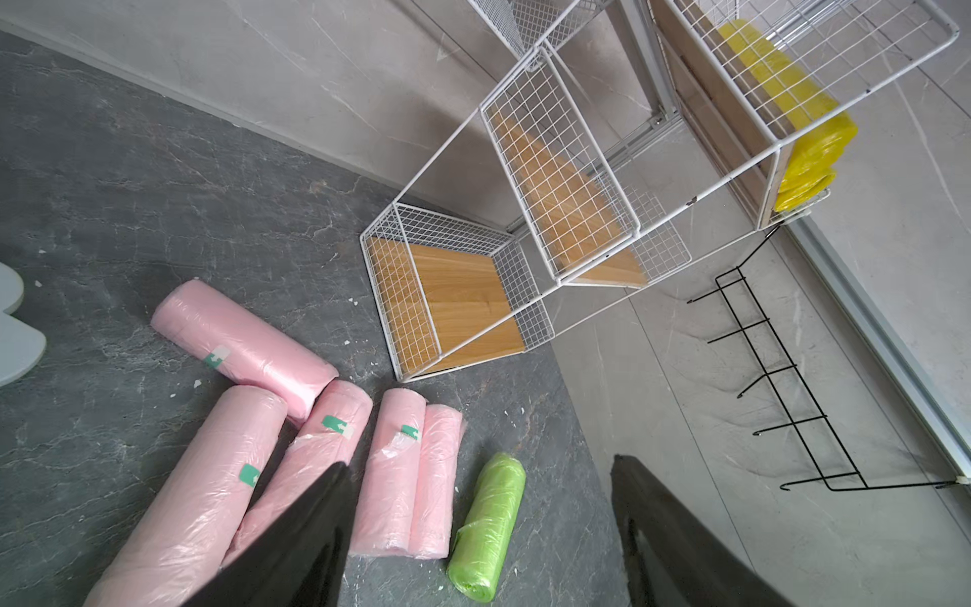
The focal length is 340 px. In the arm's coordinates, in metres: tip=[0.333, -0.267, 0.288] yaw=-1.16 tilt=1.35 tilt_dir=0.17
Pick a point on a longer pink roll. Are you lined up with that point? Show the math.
Longer pink roll: pixel (167, 561)
Spot straight below the gripper: (200, 580)
Gap right in the picture ≈ -0.030 m
Gap up in the picture ≈ 0.002 m
Picture right, in the arm's axes = (cos(yaw), sin(yaw)) = (cos(-1.16), sin(-1.16)) = (0.399, -0.917)
Picture up, in the arm's axes = (-sin(yaw), cos(yaw)) = (0.917, 0.399)
Move = gap right * picture right + gap up * picture up = -0.030 * (0.399, -0.917) + 0.002 * (0.917, 0.399) = (-0.010, 0.028) m
Target = tip + move = (0.333, -0.267) + (-0.010, 0.028) = (0.323, -0.239) m
Distance to move = sqrt((-0.010)^2 + 0.028^2) = 0.030 m
Lined up (within 0.02 m)? 0.030 >= 0.02, so no
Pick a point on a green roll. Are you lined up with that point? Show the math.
Green roll: pixel (483, 536)
Spot straight below the gripper: (200, 580)
Gap right in the picture ≈ 0.228 m
Gap up in the picture ≈ 0.047 m
Picture right, in the arm's axes = (cos(yaw), sin(yaw)) = (cos(-1.16), sin(-1.16)) = (0.399, -0.917)
Picture up, in the arm's axes = (-sin(yaw), cos(yaw)) = (0.917, 0.399)
Move = gap right * picture right + gap up * picture up = 0.228 * (0.399, -0.917) + 0.047 * (0.917, 0.399) = (0.134, -0.190) m
Target = tip + move = (0.333, -0.267) + (0.134, -0.190) = (0.467, -0.457) m
Distance to move = sqrt(0.134^2 + (-0.190)^2) = 0.232 m
Lined up (within 0.02 m)? 0.232 >= 0.02, so no
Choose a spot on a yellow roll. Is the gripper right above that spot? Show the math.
Yellow roll: pixel (794, 91)
Spot straight below the gripper: (200, 580)
Gap right in the picture ≈ 0.109 m
Gap up in the picture ≈ 0.195 m
Picture right, in the arm's axes = (cos(yaw), sin(yaw)) = (cos(-1.16), sin(-1.16)) = (0.399, -0.917)
Picture up, in the arm's axes = (-sin(yaw), cos(yaw)) = (0.917, 0.399)
Move = gap right * picture right + gap up * picture up = 0.109 * (0.399, -0.917) + 0.195 * (0.917, 0.399) = (0.222, -0.022) m
Target = tip + move = (0.333, -0.267) + (0.222, -0.022) = (0.555, -0.289) m
Distance to move = sqrt(0.222^2 + (-0.022)^2) = 0.223 m
Lined up (within 0.02 m)? 0.223 >= 0.02, so no
